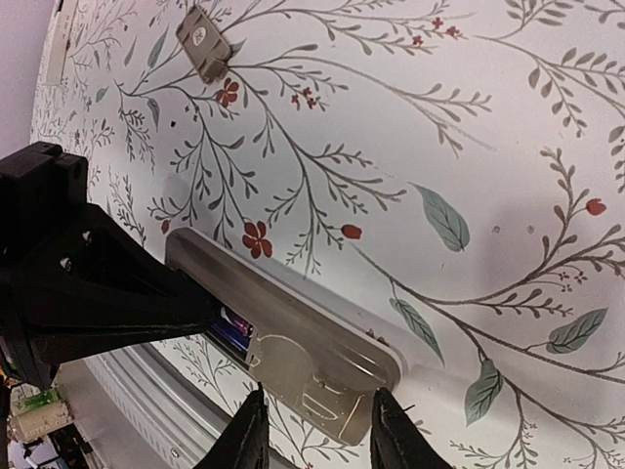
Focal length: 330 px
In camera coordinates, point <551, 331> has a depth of 8.7 cm.
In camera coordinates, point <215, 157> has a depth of 16.0 cm.
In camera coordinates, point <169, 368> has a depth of 23.3 cm.
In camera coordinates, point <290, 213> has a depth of 13.8 cm.
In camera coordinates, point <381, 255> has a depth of 11.9 cm.
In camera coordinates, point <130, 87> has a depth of 20.6 cm.
